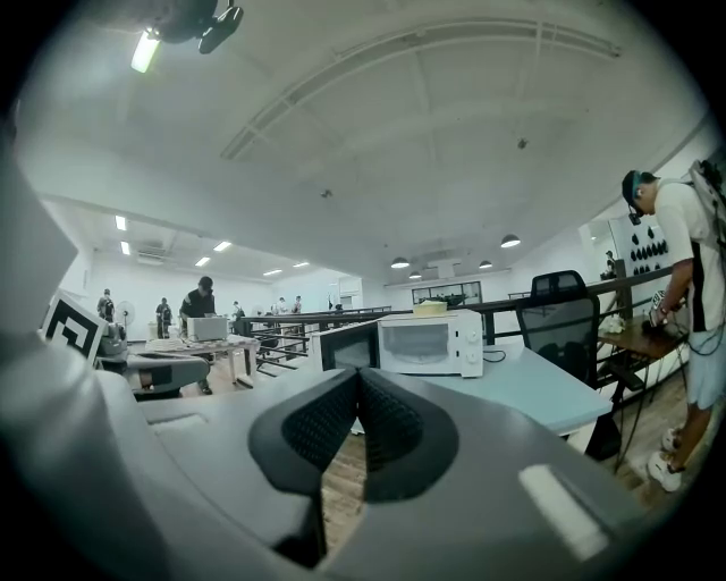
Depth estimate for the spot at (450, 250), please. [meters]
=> 5.431 m
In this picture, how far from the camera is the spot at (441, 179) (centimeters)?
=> 286.1 cm
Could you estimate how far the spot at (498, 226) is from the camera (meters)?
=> 3.986 m
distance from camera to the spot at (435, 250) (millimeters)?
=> 5538 mm
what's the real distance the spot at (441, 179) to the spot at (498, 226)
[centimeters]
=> 263.3 cm
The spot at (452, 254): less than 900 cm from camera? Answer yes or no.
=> yes
